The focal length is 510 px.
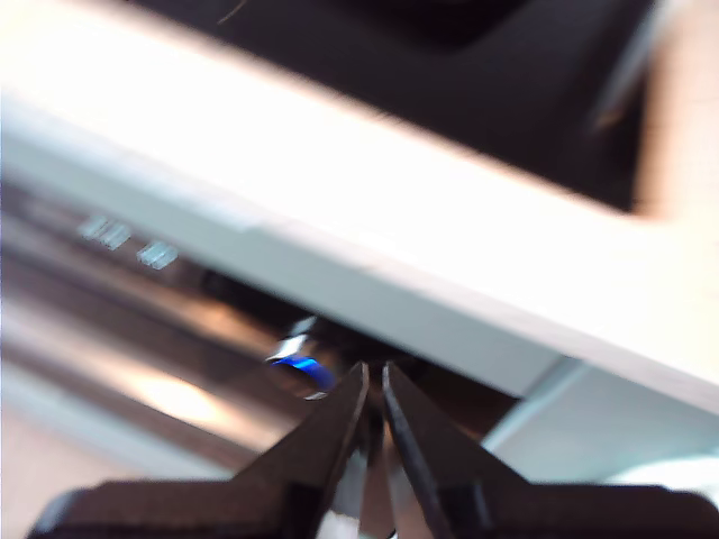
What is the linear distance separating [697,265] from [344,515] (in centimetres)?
18.8

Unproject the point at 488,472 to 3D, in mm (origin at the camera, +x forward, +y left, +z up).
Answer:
(80, -19, -32)

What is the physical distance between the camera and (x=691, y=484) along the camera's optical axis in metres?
0.279

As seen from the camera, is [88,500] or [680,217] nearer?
[88,500]

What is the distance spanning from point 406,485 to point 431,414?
1.4cm

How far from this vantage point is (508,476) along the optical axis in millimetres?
79

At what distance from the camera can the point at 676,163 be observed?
0.790 ft

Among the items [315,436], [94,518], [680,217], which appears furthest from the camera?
[680,217]

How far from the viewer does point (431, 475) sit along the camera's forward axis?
0.079 m

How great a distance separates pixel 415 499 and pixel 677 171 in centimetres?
22.1

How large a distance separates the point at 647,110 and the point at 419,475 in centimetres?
24.7

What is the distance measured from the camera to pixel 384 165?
221mm

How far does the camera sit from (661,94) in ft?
0.868

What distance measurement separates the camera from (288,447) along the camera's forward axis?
88mm

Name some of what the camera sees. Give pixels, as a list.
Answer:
- ring knob [302, 365]

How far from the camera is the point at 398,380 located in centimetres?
11.9

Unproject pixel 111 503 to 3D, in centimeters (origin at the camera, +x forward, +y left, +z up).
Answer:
(5.4, 2.7, -2.5)
